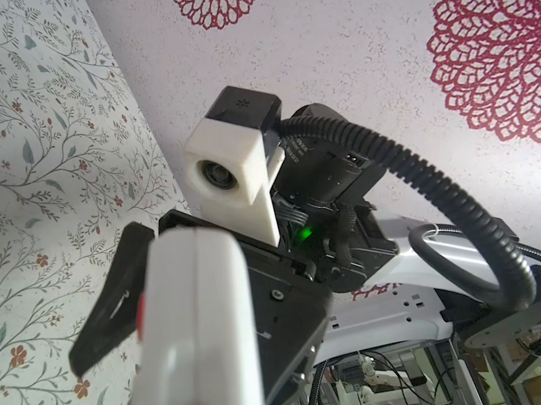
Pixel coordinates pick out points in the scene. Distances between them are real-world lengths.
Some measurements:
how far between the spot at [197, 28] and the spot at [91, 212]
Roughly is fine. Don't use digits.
Twenty inches.
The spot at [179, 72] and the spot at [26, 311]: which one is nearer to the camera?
The spot at [26, 311].
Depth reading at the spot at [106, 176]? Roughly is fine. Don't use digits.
Eighteen inches.
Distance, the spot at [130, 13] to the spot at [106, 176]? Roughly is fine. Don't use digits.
Eighteen inches.
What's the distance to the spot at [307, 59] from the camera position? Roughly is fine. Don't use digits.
Twenty-eight inches.
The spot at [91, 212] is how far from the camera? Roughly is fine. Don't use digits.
Fifteen inches.
